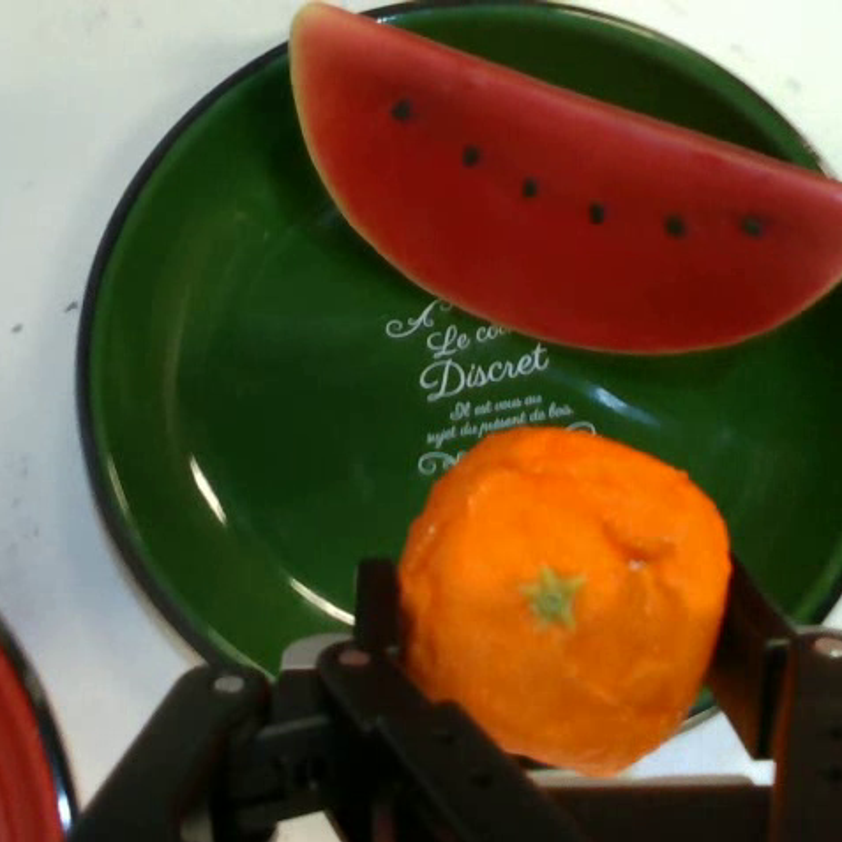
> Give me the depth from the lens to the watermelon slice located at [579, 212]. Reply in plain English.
The watermelon slice located at [579, 212] sits 27.3 centimetres from the camera.
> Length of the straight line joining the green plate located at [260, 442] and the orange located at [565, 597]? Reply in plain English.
The 3D distance between the green plate located at [260, 442] and the orange located at [565, 597] comes to 17.2 centimetres.
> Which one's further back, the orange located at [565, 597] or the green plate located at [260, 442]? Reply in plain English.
Seen from the camera, of the orange located at [565, 597] and the green plate located at [260, 442] the further one is the green plate.
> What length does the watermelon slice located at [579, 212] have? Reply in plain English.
The longest side of the watermelon slice located at [579, 212] is approximately 13.7 centimetres.
